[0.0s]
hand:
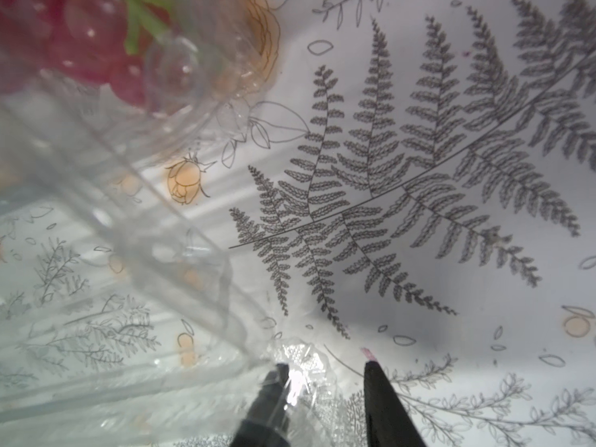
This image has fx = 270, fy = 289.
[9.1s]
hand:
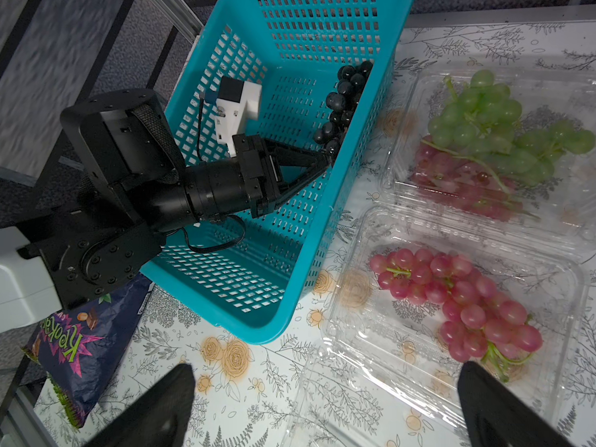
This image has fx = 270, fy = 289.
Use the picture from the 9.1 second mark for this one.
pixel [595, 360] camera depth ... 19.6 cm
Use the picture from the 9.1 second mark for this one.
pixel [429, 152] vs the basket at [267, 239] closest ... pixel [429, 152]
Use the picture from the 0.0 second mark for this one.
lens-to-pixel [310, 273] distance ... 11.4 cm
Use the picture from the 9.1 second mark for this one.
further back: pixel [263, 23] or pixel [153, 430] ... pixel [263, 23]
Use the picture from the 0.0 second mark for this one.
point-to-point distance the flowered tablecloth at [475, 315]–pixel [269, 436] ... 8.1 cm
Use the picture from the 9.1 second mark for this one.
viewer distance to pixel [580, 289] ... 21.0 cm
